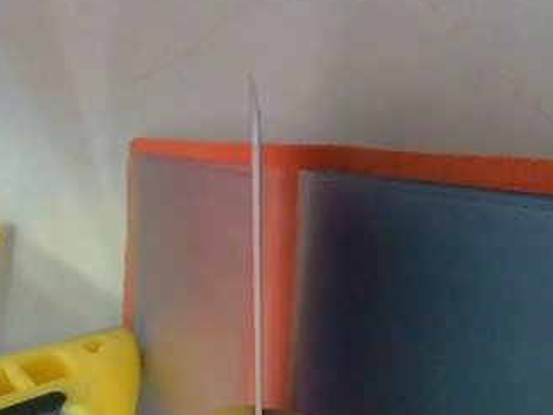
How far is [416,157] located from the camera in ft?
0.378

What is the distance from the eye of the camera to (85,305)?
206mm

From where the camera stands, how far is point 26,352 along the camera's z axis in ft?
0.499

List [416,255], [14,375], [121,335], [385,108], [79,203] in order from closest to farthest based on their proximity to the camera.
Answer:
1. [416,255]
2. [385,108]
3. [14,375]
4. [121,335]
5. [79,203]

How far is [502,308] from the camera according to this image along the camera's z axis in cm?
8.4

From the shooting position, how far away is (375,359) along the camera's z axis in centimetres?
10.4

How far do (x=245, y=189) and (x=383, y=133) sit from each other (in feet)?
0.096

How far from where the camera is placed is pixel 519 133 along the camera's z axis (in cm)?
10.3

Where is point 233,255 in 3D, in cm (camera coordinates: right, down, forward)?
(-0.9, 1.0, 13.5)

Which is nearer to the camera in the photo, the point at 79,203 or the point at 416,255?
the point at 416,255

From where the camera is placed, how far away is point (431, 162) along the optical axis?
0.371 ft

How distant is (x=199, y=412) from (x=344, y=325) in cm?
5.5

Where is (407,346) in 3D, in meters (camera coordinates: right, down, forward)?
(0.019, 0.020, 0.098)

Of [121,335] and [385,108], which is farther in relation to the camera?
[121,335]

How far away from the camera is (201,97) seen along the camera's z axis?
15.9 centimetres

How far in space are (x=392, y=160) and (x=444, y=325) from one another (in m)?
0.036

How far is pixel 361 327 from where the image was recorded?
4.20 inches

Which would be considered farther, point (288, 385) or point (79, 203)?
point (79, 203)

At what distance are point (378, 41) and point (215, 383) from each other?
78mm

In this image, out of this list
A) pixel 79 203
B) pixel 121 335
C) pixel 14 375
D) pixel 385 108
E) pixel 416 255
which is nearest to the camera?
pixel 416 255

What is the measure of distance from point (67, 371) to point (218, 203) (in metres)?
0.055

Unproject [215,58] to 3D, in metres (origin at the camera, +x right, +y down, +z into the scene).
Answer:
(-0.014, -0.035, 0.155)
